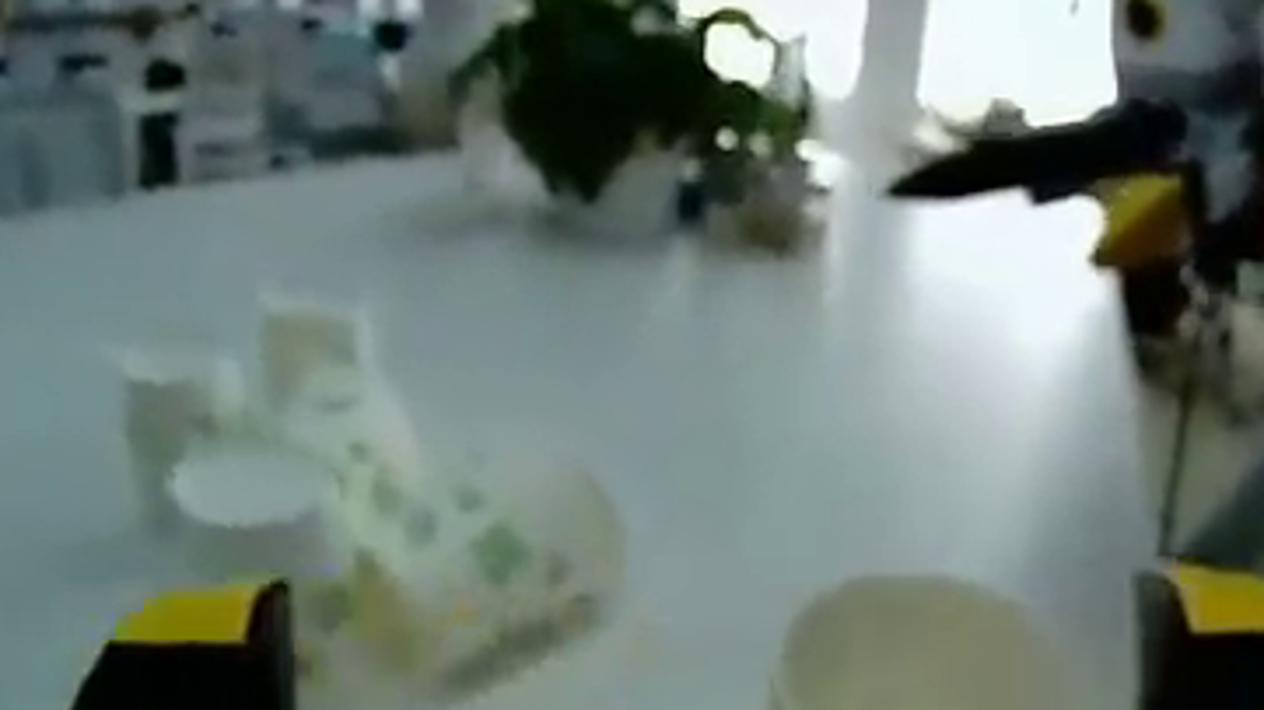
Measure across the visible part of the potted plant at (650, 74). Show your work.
Real size: about 26.8 cm
Edges: (541, 173), (720, 11)
Size in pixels = sqrt((720 - 541)^2 + (173 - 11)^2) = 241 px
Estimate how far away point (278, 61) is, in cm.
221.2
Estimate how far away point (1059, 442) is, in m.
0.431
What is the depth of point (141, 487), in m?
0.240
